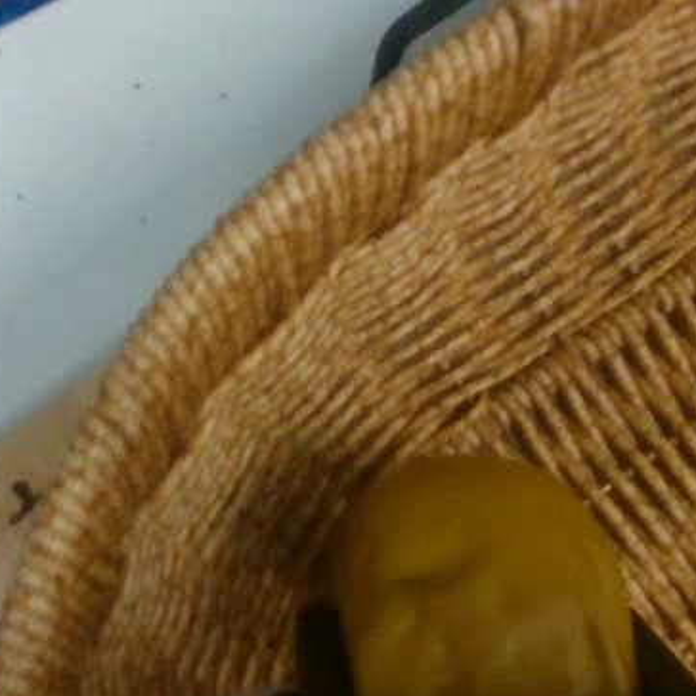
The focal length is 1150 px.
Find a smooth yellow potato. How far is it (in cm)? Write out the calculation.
Location: (490, 631)
Edges: (351, 666), (631, 641)
Apparent size = √((631 - 351)² + (666 - 641)²) = 281 px
Physical size ≈ 3.8 cm
Distance from the camera = focal length · physical size / apparent size = 1150 · 3.8 / 281 = 15.6 cm
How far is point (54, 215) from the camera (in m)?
0.256
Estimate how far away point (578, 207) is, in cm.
21.6
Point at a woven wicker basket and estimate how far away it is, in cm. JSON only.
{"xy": [239, 417], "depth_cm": 19.7}
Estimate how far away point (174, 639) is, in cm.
20.6
